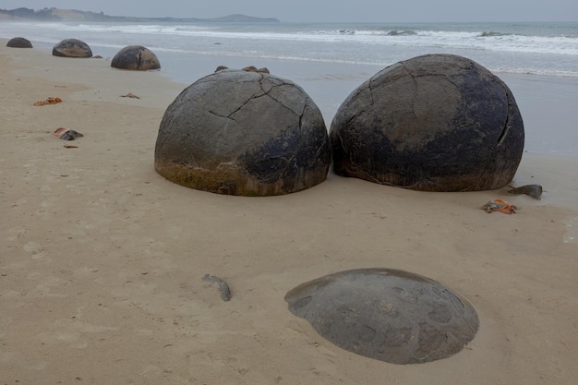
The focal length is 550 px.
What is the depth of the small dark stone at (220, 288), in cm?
300.4
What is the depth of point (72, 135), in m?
6.176
